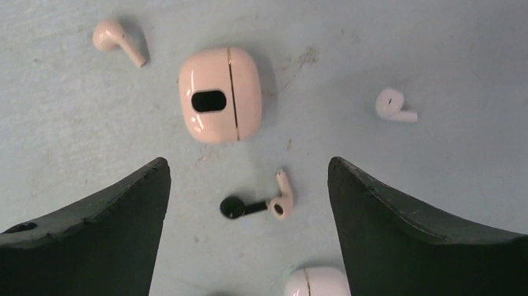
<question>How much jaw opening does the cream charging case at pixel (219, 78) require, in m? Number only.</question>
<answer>0.044</answer>
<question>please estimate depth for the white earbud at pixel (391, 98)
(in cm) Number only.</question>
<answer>20.5</answer>
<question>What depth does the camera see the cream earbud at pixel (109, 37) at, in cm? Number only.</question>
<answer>18.3</answer>
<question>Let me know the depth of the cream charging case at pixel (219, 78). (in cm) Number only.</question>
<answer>18.1</answer>
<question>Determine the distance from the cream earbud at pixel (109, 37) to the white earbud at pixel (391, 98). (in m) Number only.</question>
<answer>0.166</answer>
